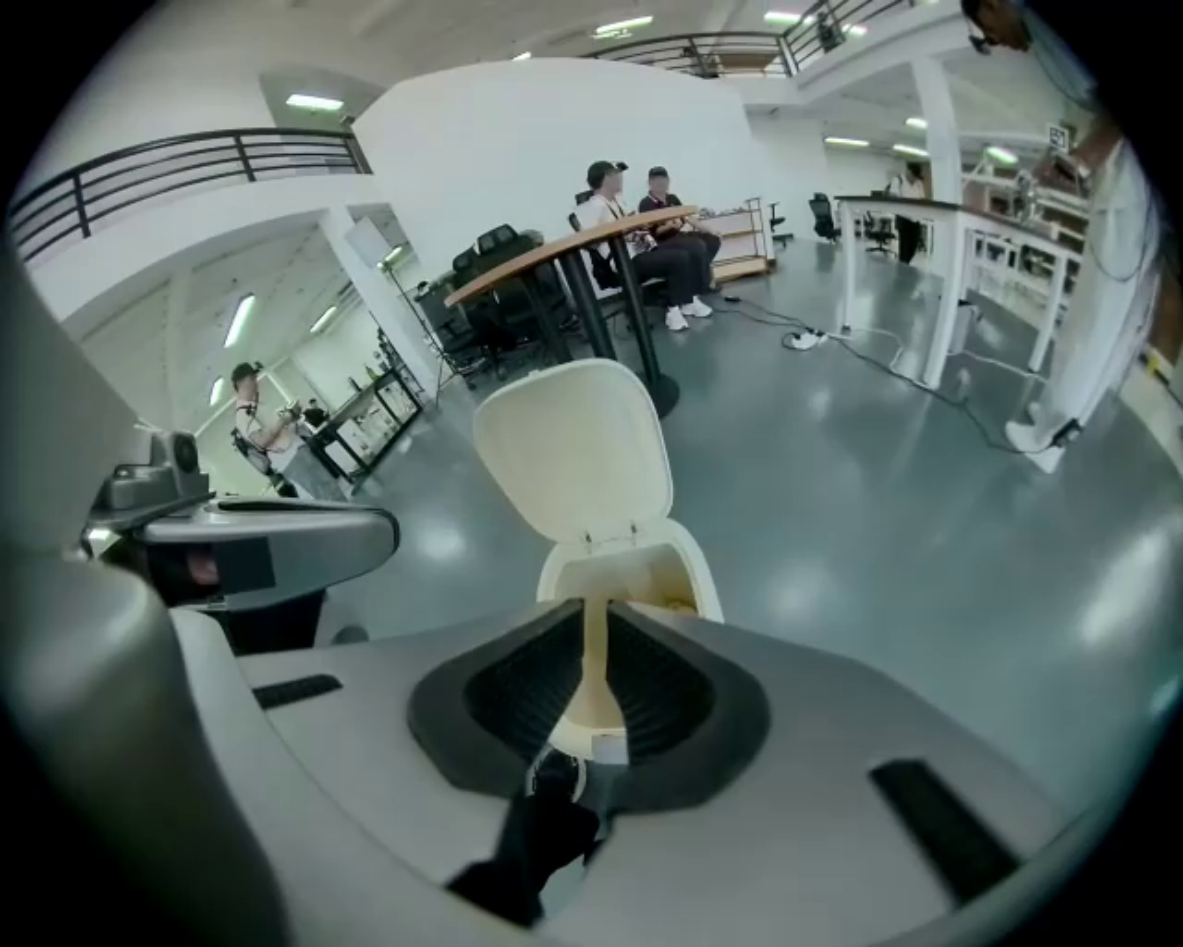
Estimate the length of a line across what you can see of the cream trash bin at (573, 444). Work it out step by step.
Real size ≈ 21.0 cm
Edges: (539, 576), (692, 537)
Size in pixels = sqrt((692 - 539)^2 + (576 - 537)^2) = 158 px
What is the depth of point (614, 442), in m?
0.285
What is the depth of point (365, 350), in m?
6.067
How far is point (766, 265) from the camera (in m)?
2.184
